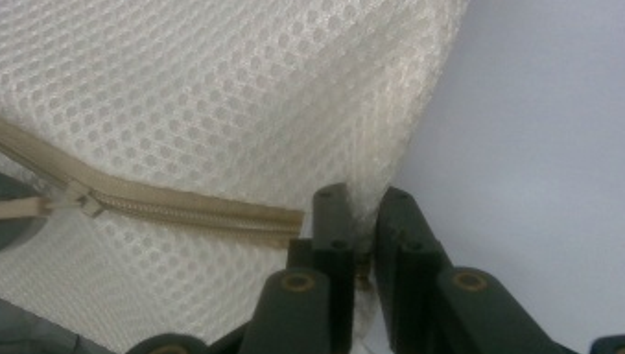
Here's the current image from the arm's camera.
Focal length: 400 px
| z offset pixel (502, 146) from pixel (288, 30) | 50 mm |
| camera depth of pixel (461, 58) | 151 mm |
| pixel (452, 211) farther than pixel (436, 323) by | 93 mm |
| camera-nearest of pixel (96, 69) and pixel (314, 109) | pixel (314, 109) |
| straight-line distance pixel (96, 69) to pixel (314, 109) | 70 mm |
| pixel (502, 146)–pixel (288, 30) distance | 97 mm |
